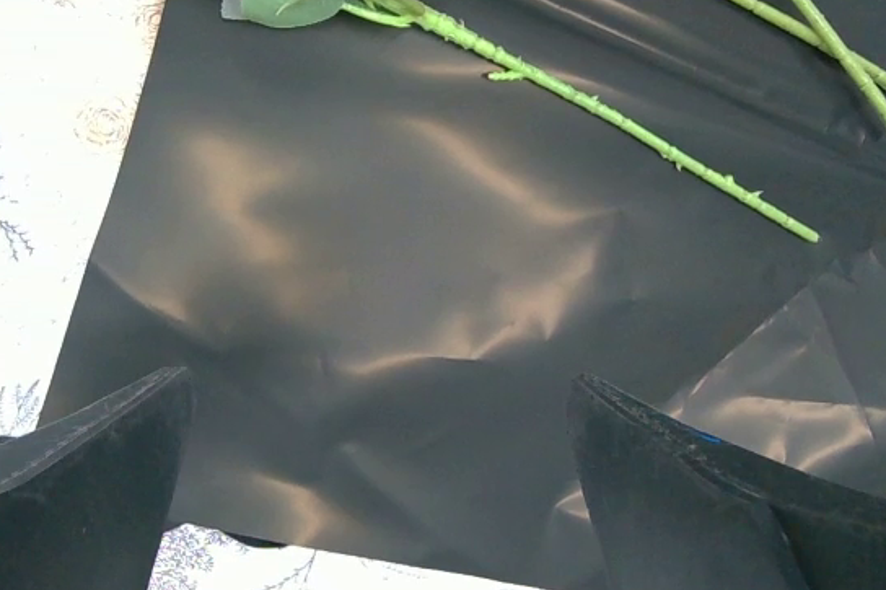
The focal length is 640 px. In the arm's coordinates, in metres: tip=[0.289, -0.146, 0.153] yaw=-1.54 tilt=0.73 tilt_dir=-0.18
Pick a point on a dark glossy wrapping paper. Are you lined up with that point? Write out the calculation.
Dark glossy wrapping paper: at (386, 245)
Going straight down, the gripper lands at: (326, 299)
Error right in the picture ~ 0.026 m
Error up in the picture ~ 0.023 m
Picture right, in the arm's axes = (cos(yaw), sin(yaw)) = (cos(-1.54), sin(-1.54)) = (0.031, -1.000)
Picture up, in the arm's axes = (-sin(yaw), cos(yaw)) = (1.000, 0.031)
Move = error right * picture right + error up * picture up = 0.026 * (0.031, -1.000) + 0.023 * (1.000, 0.031) = (0.024, -0.025) m
Goal = tip + move = (0.289, -0.146) + (0.024, -0.025) = (0.313, -0.171) m
Distance to move = sqrt(0.024**2 + (-0.025)**2) = 0.035 m
Lined up (within 0.02 m)? 0.035 >= 0.02, so no
